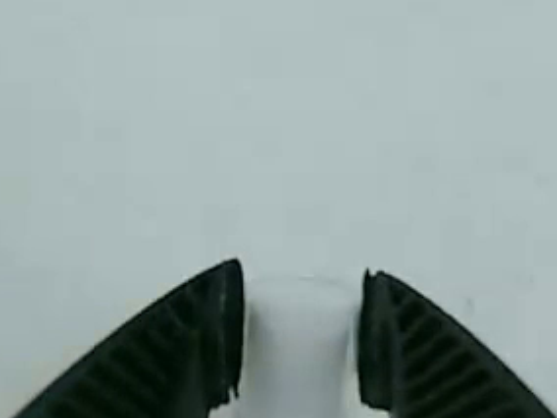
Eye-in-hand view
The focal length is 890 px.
Operator: Give me the range from the camera to the point at (542, 140).
Options: 22.2 cm | 11.2 cm
Robot: 22.2 cm
Operator: What's the depth to the point at (69, 75)?
Options: 16.5 cm | 28.0 cm
Robot: 28.0 cm
Operator: Depth estimate for the point at (53, 415), please.
Options: 15.5 cm | 36.2 cm | 10.2 cm | 23.7 cm
Robot: 10.2 cm
Operator: Compare the depth of the point at (48, 179) and the point at (342, 201). Which is farther?
Options: the point at (48, 179) | the point at (342, 201)
Robot: the point at (48, 179)
Operator: Report the depth value at the point at (130, 287).
Options: 67.8 cm | 26.6 cm | 42.5 cm | 108.3 cm
Robot: 26.6 cm
